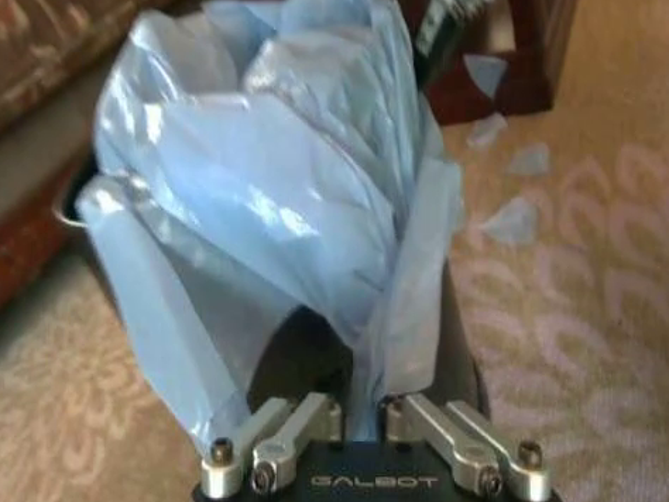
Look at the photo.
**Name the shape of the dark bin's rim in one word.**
Round

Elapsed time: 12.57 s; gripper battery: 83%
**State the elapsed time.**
The elapsed time is 12.57 s.

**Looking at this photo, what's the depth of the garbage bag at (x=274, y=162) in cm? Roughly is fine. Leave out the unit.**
20

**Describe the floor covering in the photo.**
Tan patterned carpet

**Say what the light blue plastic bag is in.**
A dark bin

